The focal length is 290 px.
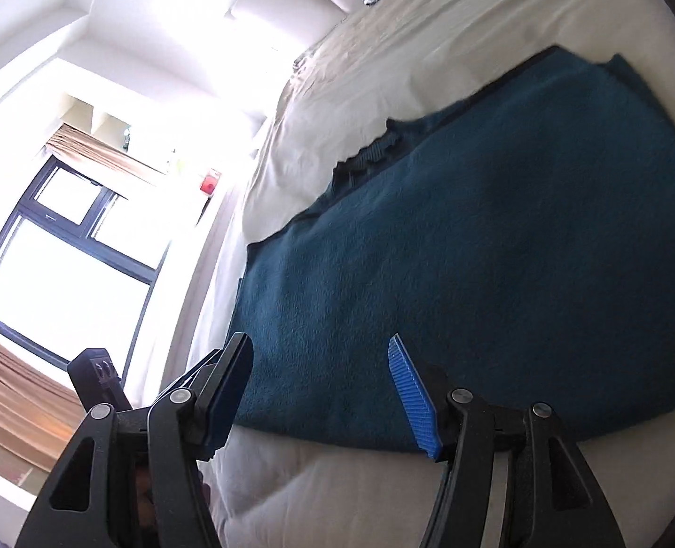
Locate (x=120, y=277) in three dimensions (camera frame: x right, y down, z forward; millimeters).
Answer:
(-1691, 47, 1832)

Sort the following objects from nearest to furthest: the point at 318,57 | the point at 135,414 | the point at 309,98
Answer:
1. the point at 135,414
2. the point at 309,98
3. the point at 318,57

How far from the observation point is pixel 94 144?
1.545m

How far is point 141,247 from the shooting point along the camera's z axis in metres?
1.987

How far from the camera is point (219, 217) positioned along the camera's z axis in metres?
1.536

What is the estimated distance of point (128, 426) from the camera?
0.059 meters

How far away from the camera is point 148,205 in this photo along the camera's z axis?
1997 millimetres

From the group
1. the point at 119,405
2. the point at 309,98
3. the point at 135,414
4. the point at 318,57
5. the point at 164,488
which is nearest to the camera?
the point at 164,488

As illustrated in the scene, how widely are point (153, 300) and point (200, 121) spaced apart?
136.6 cm

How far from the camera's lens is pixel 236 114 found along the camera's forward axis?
6.187 feet

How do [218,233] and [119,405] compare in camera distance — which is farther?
[218,233]

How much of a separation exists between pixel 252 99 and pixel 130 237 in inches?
57.66

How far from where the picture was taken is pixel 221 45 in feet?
4.613

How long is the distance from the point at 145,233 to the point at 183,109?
1072 millimetres

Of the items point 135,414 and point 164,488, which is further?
point 135,414

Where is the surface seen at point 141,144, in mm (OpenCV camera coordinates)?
(-1530, -1007, 1746)

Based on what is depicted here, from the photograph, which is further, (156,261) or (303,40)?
(156,261)

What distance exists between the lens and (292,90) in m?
1.048

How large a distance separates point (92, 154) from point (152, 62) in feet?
2.829

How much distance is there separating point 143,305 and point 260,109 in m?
1.784

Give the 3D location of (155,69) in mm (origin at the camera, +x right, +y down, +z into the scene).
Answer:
(-1313, -1491, 1432)

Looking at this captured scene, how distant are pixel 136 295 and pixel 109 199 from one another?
85.0 cm

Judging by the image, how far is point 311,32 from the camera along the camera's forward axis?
4.153 ft
